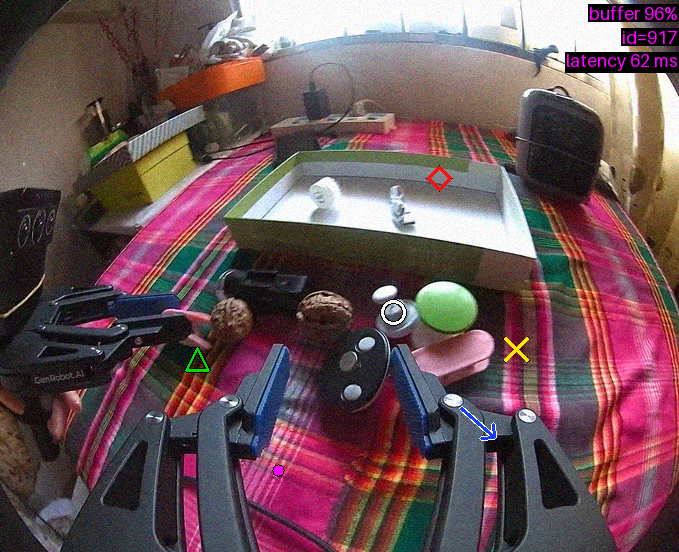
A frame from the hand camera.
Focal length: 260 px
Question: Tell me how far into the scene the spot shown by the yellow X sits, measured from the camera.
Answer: 130 millimeters

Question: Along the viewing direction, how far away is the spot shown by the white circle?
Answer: 141 millimeters

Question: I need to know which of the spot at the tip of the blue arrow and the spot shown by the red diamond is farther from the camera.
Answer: the spot shown by the red diamond

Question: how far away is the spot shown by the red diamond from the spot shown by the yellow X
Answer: 197 millimeters

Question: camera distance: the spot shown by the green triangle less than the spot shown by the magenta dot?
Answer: no

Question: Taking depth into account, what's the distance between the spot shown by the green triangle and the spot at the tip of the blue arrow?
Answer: 176 millimeters

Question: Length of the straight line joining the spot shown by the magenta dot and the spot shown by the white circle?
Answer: 106 millimeters

